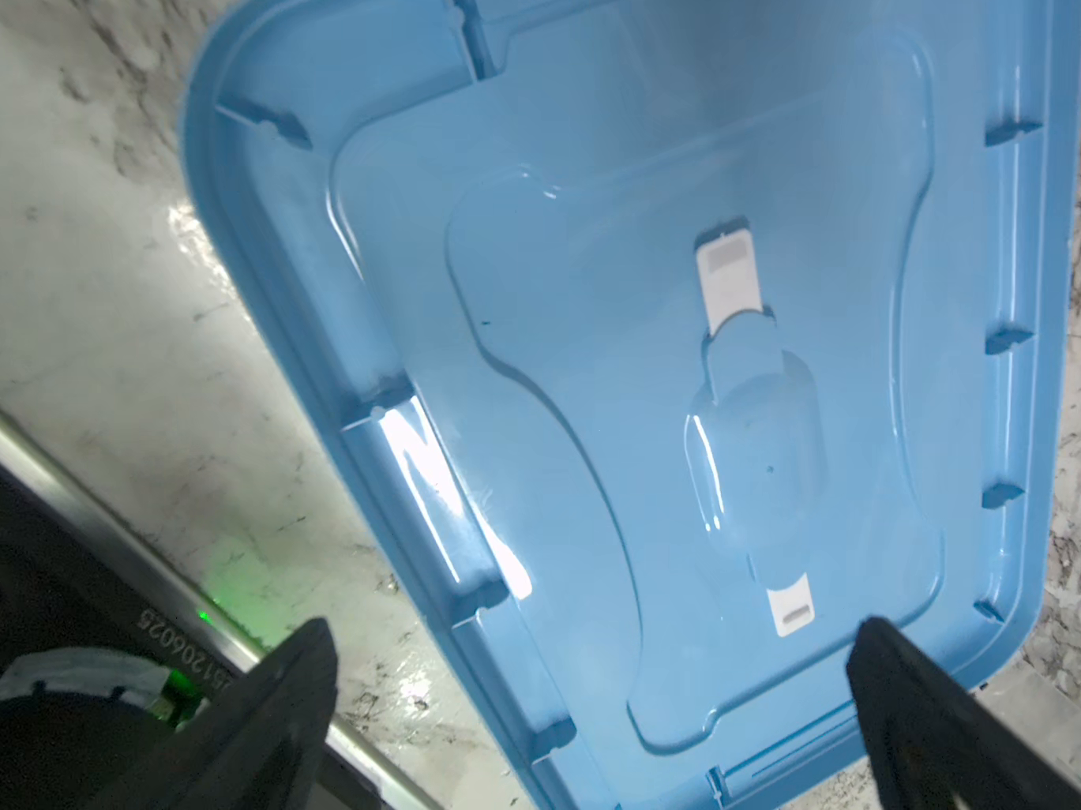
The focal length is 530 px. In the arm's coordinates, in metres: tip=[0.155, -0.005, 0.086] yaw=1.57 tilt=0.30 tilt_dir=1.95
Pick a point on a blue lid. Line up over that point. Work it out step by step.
Blue lid: pixel (628, 163)
Where the gripper would land: (515, 435)
Gap right in the picture ~ 0.035 m
Gap up in the picture ~ 0.074 m
Picture right, in the arm's axes = (cos(yaw), sin(yaw)) = (cos(1.57), sin(1.57)) = (0.001, 1.000)
Picture up, in the arm's axes = (-sin(yaw), cos(yaw)) = (-1.000, 0.001)
Move = gap right * picture right + gap up * picture up = 0.035 * (0.001, 1.000) + 0.074 * (-1.000, 0.001) = (-0.074, 0.035) m
New position = tip + move = (0.155, -0.005) + (-0.074, 0.035) = (0.081, 0.030) m
Distance to move = sqrt((-0.074)**2 + 0.035**2) = 0.082 m
Lined up before the move (within 0.02 m)? 0.082 >= 0.02, so no
